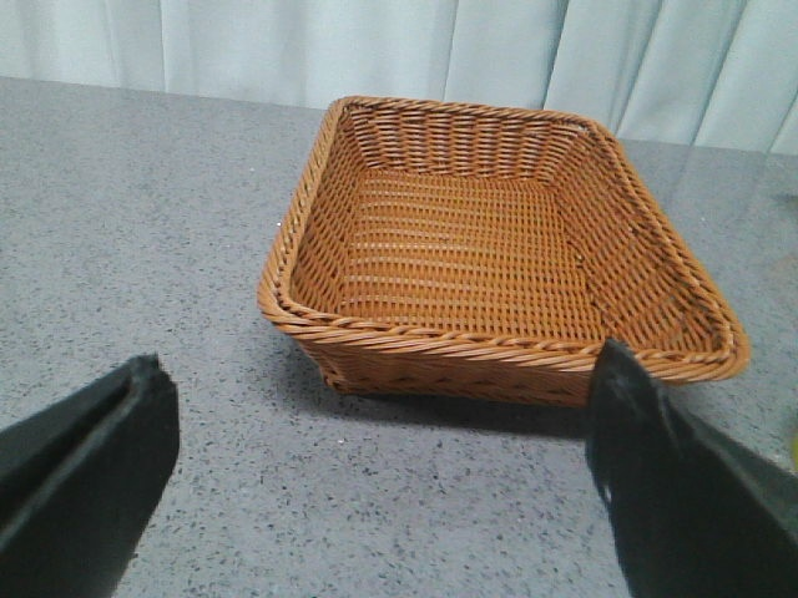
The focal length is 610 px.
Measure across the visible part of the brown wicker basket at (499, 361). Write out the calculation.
Real span ≈ 24.1 cm
Edge pixels: (275, 240), (698, 264)
Span in pixels = √((698 - 275)² + (264 - 240)²) = 424 px
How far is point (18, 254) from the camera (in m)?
0.409
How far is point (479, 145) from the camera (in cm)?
55.0
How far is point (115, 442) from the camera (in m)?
0.081
